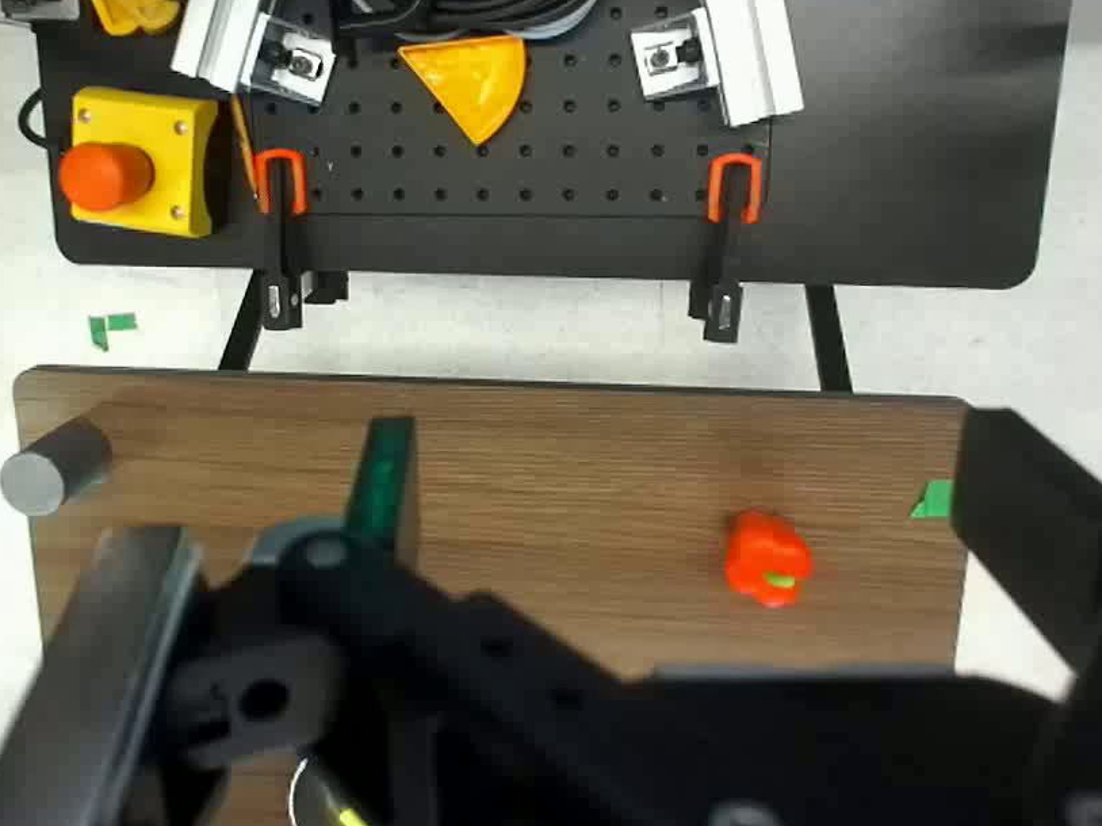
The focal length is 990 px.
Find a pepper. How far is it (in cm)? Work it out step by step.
Pixel: (762, 551)
Edge pixels: (726, 538), (807, 579)
Size in the image = sqrt((807 - 726)^2 + (579 - 538)^2) = 91 px
Actual size ≈ 5.4 cm
Depth = focal length * actual size / size in the image = 990 * 5.4 / 91 = 58.7 cm
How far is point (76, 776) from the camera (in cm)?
8.1
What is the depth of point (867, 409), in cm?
62.3
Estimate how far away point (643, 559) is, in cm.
66.5
